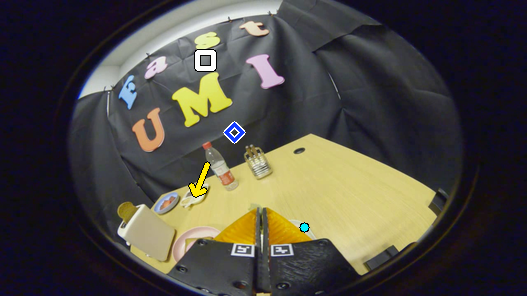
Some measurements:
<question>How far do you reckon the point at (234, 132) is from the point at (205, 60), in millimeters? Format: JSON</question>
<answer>{"value_mm": 678}</answer>
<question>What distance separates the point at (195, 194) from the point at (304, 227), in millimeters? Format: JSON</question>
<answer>{"value_mm": 548}</answer>
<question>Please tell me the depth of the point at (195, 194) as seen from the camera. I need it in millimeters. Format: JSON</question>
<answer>{"value_mm": 556}</answer>
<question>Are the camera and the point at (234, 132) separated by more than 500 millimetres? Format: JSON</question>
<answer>{"value": true}</answer>
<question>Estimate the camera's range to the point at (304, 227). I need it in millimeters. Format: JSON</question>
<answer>{"value_mm": 227}</answer>
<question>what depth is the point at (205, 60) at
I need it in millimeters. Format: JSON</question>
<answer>{"value_mm": 656}</answer>
